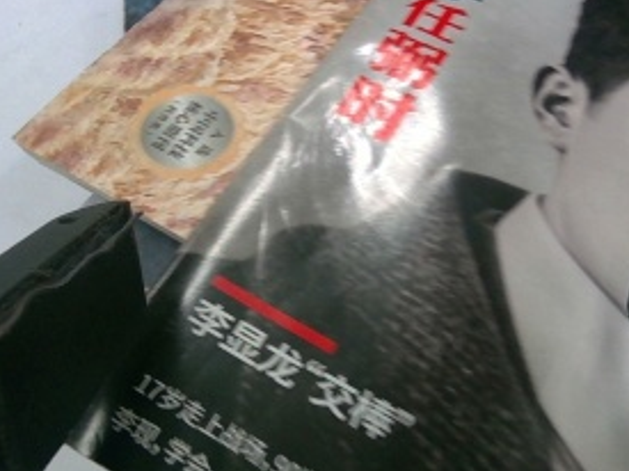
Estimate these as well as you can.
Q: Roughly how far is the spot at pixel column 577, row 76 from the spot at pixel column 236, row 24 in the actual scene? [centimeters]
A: Approx. 10.1 cm
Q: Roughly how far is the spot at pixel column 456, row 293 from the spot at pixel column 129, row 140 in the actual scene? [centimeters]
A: Approx. 9.0 cm
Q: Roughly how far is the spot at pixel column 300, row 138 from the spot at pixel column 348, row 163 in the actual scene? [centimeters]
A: Approx. 1.5 cm
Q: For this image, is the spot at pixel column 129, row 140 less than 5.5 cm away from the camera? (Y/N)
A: N
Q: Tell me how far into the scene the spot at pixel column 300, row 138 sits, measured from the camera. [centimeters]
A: Approx. 12.8 cm
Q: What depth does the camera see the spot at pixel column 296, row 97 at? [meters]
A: Approx. 0.135 m
